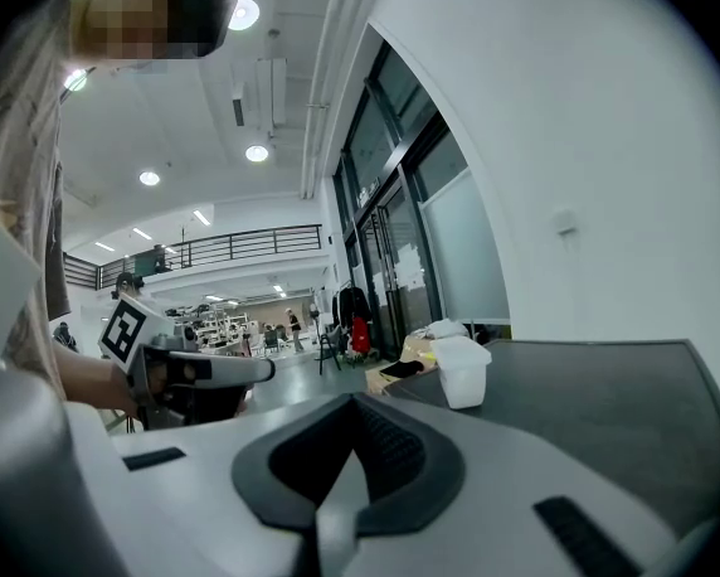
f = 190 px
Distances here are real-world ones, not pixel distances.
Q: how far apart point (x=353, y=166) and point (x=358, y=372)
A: 157.5 inches
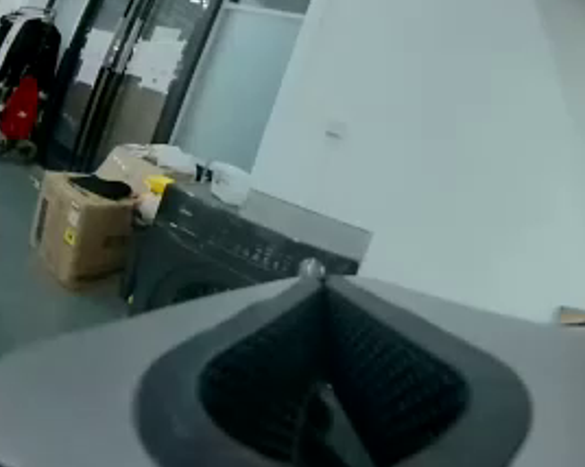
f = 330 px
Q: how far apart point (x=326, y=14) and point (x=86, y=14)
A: 107.6 inches
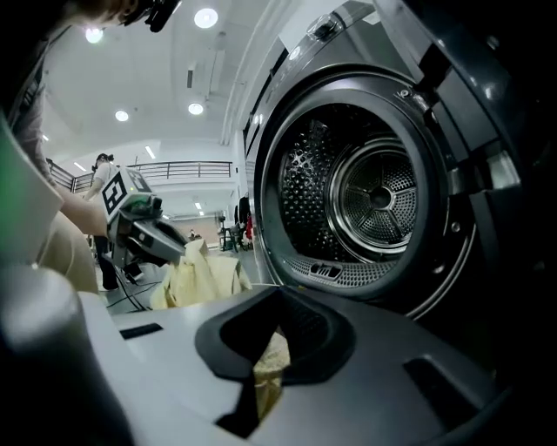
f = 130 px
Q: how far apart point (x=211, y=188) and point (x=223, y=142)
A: 92.4 inches
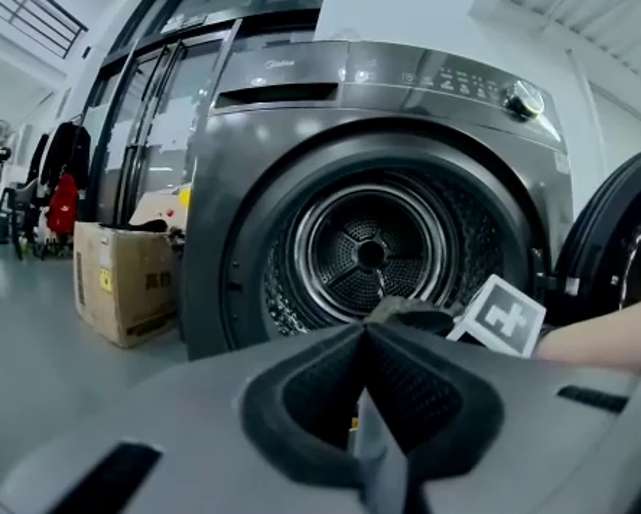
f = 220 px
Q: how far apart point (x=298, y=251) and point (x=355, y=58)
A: 23.0 inches
